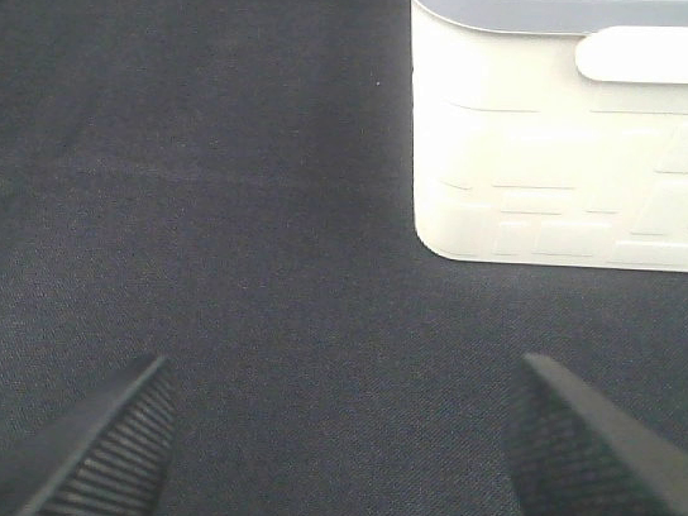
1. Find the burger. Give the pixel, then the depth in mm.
Burger not visible.
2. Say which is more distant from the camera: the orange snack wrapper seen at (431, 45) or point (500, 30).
No orange snack wrapper visible.
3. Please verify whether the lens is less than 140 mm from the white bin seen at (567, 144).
No.
